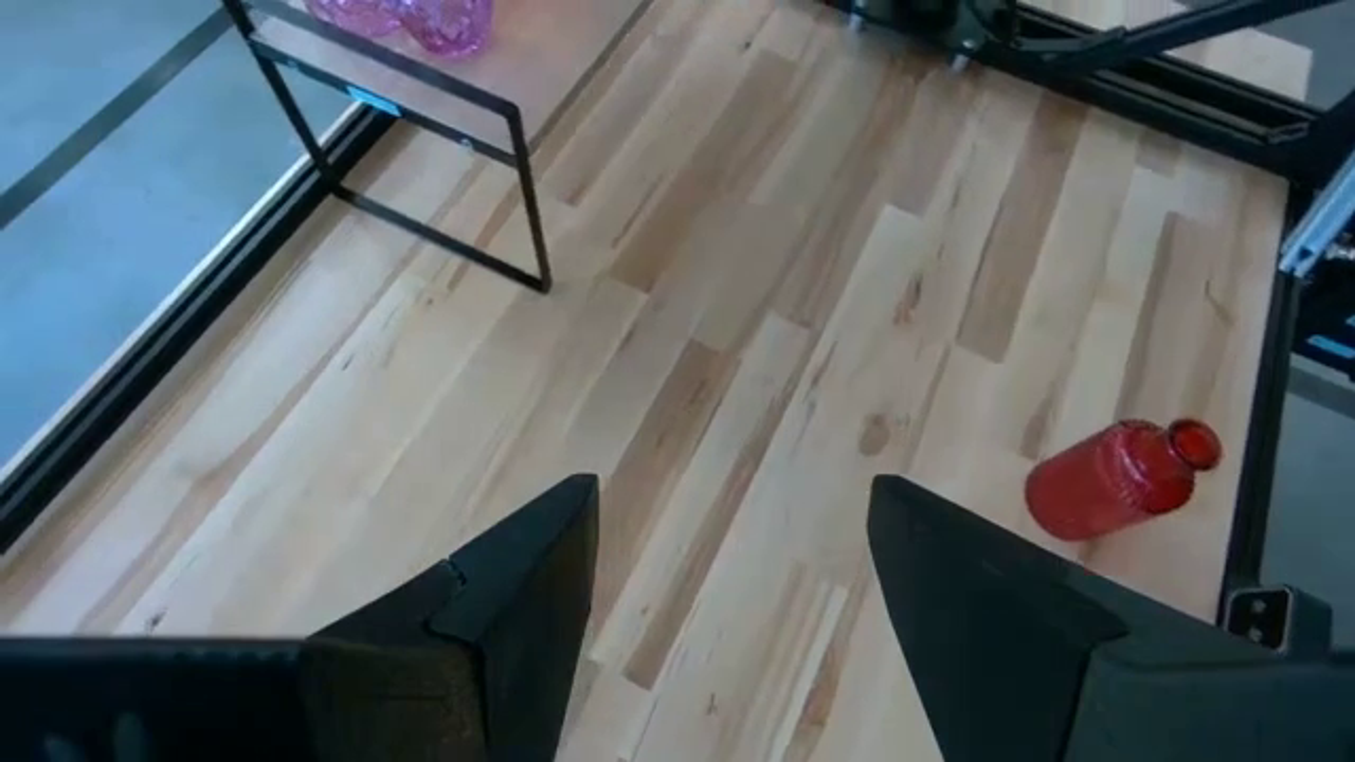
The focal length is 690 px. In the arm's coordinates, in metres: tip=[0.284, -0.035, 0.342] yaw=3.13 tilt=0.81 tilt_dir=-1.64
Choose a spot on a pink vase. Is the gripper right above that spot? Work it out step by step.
Pink vase: pixel (458, 41)
Going straight down, the gripper lands at: (670, 669)
Offset right in the picture ≈ -0.137 m
Offset up in the picture ≈ 0.340 m
Picture right, in the arm's axes = (cos(yaw), sin(yaw)) = (cos(3.13), sin(3.13)) = (-1.000, 0.012)
Picture up, in the arm's axes = (-sin(yaw), cos(yaw)) = (-0.012, -1.000)
Move = offset right × picture right + offset up × picture up = -0.137 × (-1.000, 0.012) + 0.340 × (-0.012, -1.000) = (0.133, -0.342) m
Target = tip + move = (0.284, -0.035) + (0.133, -0.342) = (0.417, -0.377) m
Distance to move = √(0.133² + (-0.342)²) = 0.367 m
Lined up (within 0.02 m)? 0.367 ≥ 0.02, so no
